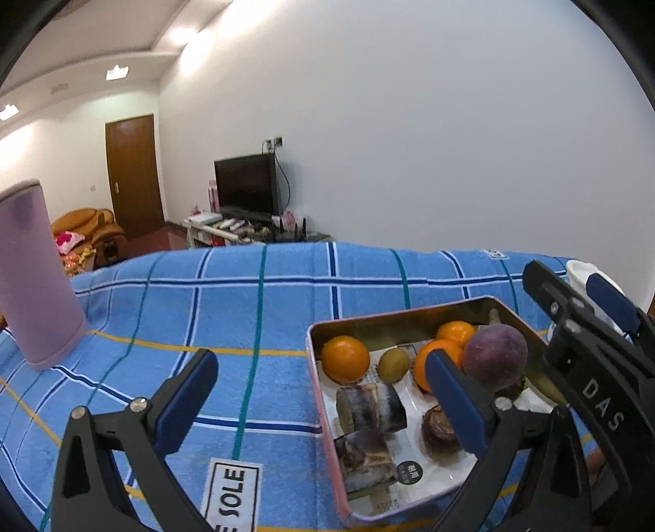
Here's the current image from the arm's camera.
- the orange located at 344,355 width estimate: 40 millimeters
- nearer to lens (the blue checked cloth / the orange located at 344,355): the orange
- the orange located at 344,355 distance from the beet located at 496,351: 113 millimeters
